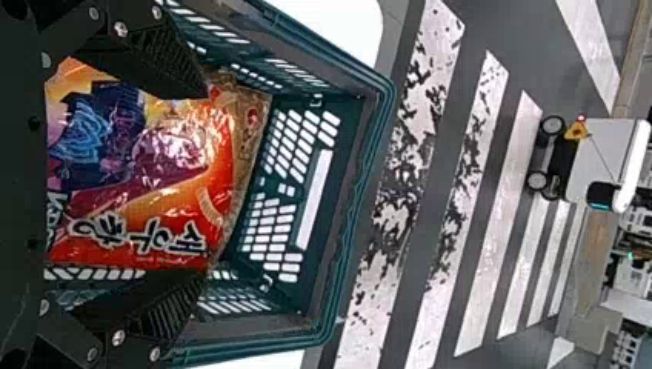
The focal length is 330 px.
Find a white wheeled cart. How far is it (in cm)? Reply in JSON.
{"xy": [589, 172], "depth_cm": 270.6}
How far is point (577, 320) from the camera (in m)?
4.988
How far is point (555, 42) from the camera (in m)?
2.926
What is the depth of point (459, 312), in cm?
261.6
